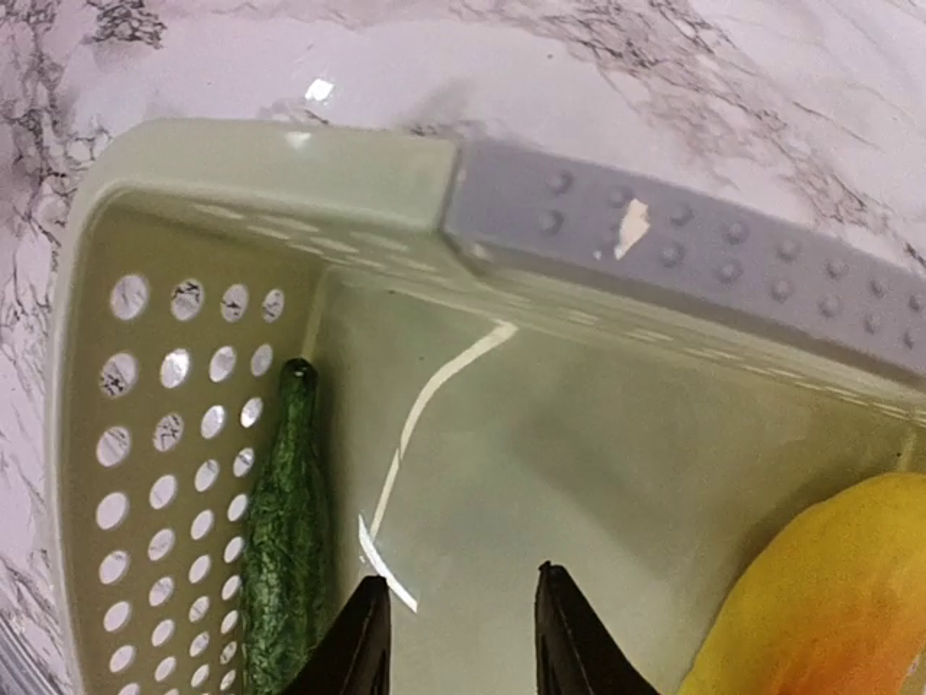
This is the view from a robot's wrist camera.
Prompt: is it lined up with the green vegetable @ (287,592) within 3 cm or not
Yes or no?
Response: No.

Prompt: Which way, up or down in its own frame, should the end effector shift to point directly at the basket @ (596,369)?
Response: In the gripper's frame, pointing straight at the basket @ (596,369) requires the gripper to move up.

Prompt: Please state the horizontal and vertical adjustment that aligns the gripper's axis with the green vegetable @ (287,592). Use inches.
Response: It's 1.9 in to the left and 1.1 in down.

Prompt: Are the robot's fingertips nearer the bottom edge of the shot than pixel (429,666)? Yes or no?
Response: No.

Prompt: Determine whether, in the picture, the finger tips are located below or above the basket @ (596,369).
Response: In the picture, the finger tips are below the basket @ (596,369).

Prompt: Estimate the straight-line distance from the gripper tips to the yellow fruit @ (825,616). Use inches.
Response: 3.2 in from the fingertips.

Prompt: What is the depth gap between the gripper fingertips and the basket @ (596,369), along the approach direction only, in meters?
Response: About 0.048 m along the axis.

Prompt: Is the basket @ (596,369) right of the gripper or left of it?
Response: right

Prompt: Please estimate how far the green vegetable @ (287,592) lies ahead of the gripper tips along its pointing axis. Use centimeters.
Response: Looks like 1.9 cm.

